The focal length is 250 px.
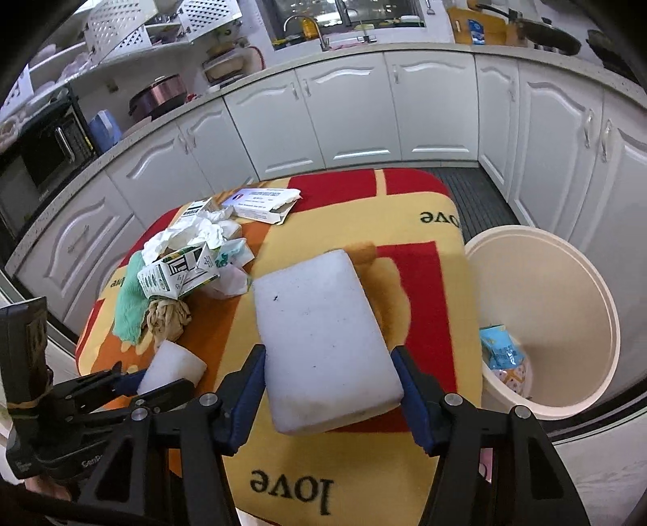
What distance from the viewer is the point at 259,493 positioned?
0.375 feet

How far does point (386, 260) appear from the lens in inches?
8.21

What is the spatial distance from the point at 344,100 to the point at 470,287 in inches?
50.48

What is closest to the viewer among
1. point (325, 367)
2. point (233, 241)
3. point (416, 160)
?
point (325, 367)

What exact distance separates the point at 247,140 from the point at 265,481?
160.2cm

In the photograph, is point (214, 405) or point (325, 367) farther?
point (325, 367)

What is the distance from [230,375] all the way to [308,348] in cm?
3.6

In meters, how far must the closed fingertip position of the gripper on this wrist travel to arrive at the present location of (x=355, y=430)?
0.05

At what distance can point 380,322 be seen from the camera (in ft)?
0.57

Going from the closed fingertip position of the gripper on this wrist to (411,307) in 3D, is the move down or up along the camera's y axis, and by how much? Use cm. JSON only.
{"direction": "up", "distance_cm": 2.2}

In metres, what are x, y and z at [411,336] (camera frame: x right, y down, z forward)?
(0.058, 0.033, 0.162)

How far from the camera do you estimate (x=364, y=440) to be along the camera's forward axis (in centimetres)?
12.7

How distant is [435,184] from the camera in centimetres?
27.2

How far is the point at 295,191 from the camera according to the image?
28.7 centimetres

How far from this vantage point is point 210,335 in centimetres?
20.7

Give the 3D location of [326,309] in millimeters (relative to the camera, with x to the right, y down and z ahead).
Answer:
(0, 10, 115)

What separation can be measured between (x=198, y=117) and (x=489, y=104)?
1401 millimetres

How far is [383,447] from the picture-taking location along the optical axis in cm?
12.1

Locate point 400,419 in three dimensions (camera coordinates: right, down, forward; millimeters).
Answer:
(44, 79, 130)

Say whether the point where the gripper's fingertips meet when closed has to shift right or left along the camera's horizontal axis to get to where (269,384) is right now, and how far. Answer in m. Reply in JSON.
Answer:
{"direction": "left", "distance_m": 0.026}

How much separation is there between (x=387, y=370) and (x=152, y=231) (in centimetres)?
53.6

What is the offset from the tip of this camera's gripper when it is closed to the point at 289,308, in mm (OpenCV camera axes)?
(-19, -26, -9)

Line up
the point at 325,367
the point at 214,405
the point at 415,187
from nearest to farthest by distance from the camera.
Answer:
the point at 214,405 → the point at 325,367 → the point at 415,187

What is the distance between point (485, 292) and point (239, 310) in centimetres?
36.7

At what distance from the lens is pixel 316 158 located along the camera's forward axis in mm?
1343

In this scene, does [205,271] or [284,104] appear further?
[284,104]

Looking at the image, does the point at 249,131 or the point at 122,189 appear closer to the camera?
the point at 122,189
